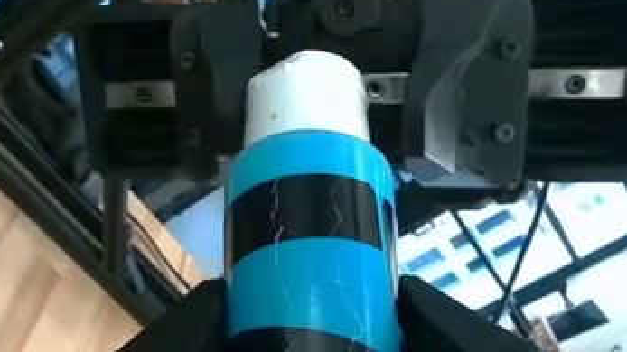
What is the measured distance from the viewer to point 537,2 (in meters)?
0.185

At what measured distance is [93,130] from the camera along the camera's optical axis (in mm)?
205

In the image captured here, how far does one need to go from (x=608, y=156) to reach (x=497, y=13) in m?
0.060

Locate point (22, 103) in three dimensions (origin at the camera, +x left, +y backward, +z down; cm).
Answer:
(30.4, -59.5, -7.6)

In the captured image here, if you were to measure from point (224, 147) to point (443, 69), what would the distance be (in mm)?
71

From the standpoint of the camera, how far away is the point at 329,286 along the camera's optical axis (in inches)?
3.53

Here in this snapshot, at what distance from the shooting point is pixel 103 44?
0.669ft

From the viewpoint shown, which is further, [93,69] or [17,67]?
[17,67]

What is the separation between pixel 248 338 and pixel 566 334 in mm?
4488

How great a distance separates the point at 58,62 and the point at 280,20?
51.8 cm

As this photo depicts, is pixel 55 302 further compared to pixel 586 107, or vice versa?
pixel 55 302

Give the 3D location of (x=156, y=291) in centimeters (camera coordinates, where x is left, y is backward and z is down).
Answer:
(17.3, -62.9, 12.7)

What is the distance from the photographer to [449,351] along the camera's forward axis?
0.260ft

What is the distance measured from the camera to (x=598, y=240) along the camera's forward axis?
4.277 meters

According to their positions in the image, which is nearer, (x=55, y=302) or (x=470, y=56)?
(x=470, y=56)

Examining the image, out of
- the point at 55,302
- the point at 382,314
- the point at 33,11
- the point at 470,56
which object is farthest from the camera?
the point at 55,302

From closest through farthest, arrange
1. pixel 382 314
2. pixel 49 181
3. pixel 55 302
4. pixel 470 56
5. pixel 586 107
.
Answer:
1. pixel 382 314
2. pixel 470 56
3. pixel 586 107
4. pixel 55 302
5. pixel 49 181

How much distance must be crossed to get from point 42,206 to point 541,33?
491mm

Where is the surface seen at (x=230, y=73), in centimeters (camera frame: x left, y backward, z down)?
(2.4, -16.6, -2.9)

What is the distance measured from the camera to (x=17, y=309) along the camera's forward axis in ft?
1.537

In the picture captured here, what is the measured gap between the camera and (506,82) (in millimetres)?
174

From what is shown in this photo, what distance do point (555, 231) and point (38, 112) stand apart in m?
4.312

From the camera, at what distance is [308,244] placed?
0.094m
